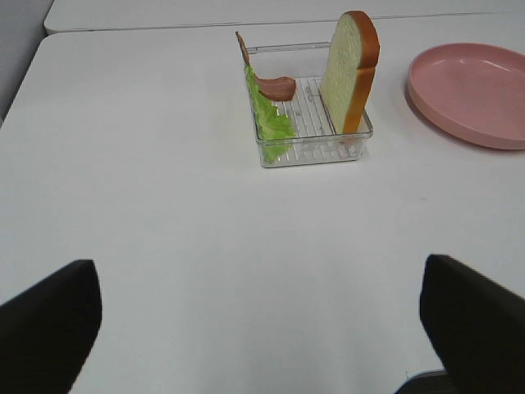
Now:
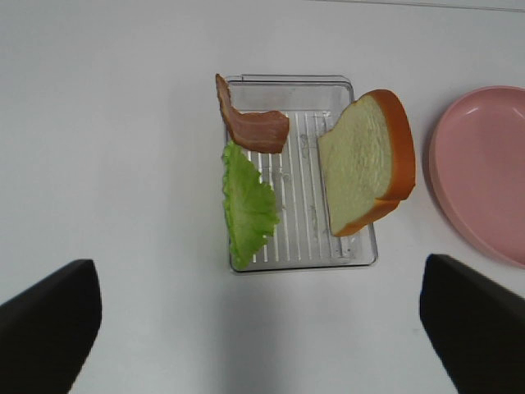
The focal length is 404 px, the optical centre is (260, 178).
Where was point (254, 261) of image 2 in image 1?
[279, 160]
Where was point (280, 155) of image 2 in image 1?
[291, 101]
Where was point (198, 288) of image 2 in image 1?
[236, 178]
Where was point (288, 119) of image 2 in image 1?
[294, 80]
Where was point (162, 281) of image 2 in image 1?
[207, 175]
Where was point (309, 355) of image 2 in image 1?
[332, 215]
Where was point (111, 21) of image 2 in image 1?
[165, 46]
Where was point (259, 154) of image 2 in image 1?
[275, 102]
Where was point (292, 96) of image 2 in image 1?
[295, 62]
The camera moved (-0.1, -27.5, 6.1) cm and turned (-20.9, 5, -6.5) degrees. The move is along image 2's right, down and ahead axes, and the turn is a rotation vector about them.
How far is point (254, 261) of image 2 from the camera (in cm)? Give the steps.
Match in image 1: (279, 160)
Lens distortion: small
Corrected for the turn = (279, 160) rotated by (20.9, -5, 6.5) degrees = (255, 4)
Shift in y = 4 − 261 = -257 px
Pixels from centre = 4 − 178 = -174 px
Depth = (focal length × move down − pixels from centre × move ahead) ÷ shift = (404 × (-27.5) − (-174) × 6.1) ÷ (-257) = (-11110 − (-1061.4)) ÷ (-257) = -10048.6 ÷ (-257) = 39.1 cm
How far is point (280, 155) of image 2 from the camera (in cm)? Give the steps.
Match in image 1: (291, 101)
Lens distortion: small
Corrected for the turn = (291, 101) rotated by (20.9, -5, 6.5) degrees = (276, -68)
Shift in y = -68 − 155 = -223 px
Pixels from centre = -68 − 178 = -246 px
Depth = (focal length × move down − pixels from centre × move ahead) ÷ shift = (404 × (-27.5) − (-246) × 6.1) ÷ (-223) = (-11110 − (-1500.6)) ÷ (-223) = -9609.4 ÷ (-223) = 43.1 cm
